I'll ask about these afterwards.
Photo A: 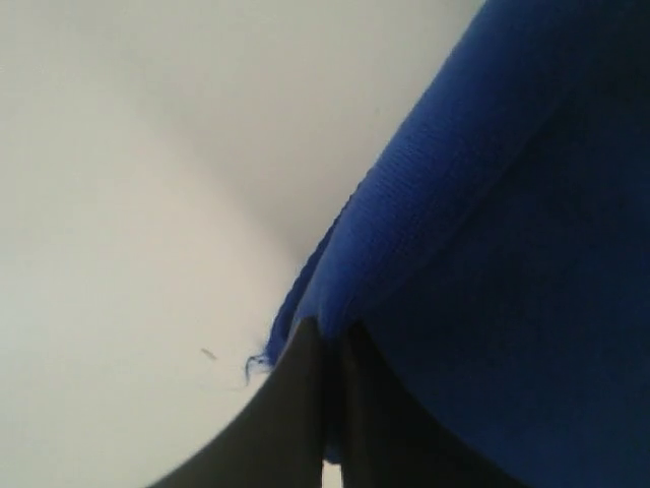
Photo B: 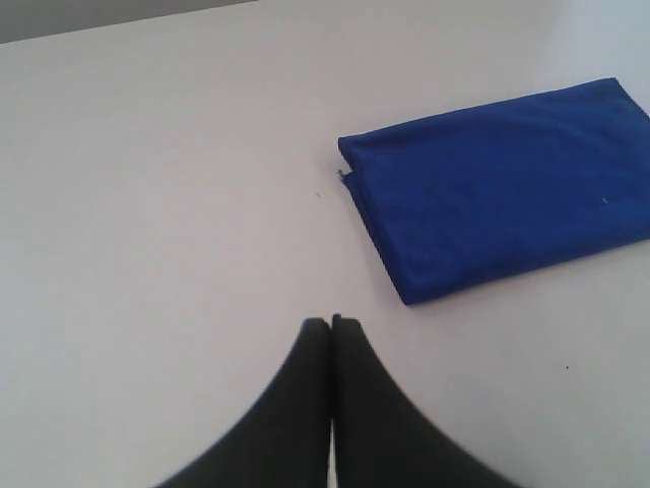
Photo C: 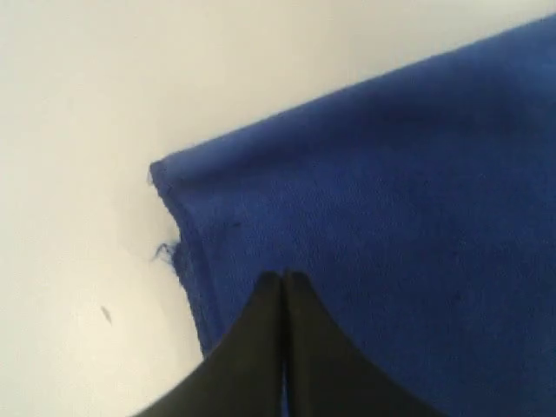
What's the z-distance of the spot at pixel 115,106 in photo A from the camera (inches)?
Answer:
about 7.8 inches
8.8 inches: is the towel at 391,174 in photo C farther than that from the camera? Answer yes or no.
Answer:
no
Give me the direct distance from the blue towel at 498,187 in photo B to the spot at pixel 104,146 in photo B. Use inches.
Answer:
about 14.4 inches
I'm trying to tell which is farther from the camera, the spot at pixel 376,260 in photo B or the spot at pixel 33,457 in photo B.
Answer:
the spot at pixel 376,260 in photo B
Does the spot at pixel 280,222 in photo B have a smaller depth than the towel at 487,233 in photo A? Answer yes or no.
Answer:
no
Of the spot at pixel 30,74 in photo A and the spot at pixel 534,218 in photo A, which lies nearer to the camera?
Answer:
the spot at pixel 534,218 in photo A
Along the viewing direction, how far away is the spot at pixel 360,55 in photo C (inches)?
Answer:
about 7.8 inches
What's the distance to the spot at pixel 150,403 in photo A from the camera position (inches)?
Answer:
about 7.2 inches
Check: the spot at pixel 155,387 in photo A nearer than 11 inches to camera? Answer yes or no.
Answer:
yes
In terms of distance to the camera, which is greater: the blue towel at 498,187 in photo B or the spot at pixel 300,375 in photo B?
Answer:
the blue towel at 498,187 in photo B
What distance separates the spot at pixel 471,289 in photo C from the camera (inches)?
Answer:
about 6.3 inches
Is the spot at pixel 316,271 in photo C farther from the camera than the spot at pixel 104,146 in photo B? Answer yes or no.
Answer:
no
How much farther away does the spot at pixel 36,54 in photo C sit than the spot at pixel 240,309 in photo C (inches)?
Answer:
about 1.5 inches
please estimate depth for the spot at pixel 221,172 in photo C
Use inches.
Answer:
about 6.7 inches
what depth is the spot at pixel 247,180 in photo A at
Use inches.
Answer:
about 7.1 inches
